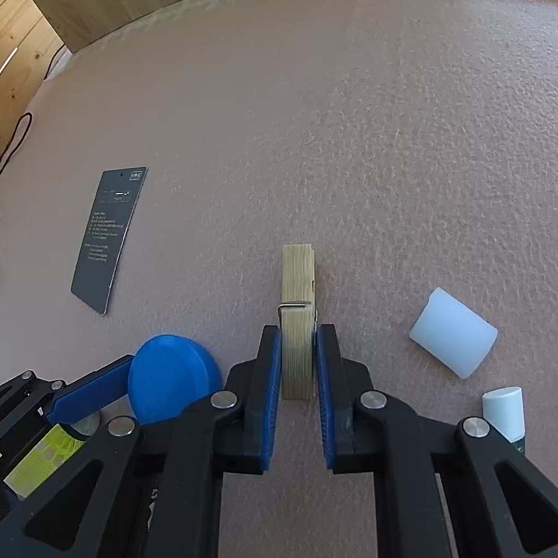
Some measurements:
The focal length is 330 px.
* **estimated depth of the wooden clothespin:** 0.124m
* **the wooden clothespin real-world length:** 0.063m
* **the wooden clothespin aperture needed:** 0.014m
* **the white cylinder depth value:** 0.105m
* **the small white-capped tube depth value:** 0.088m
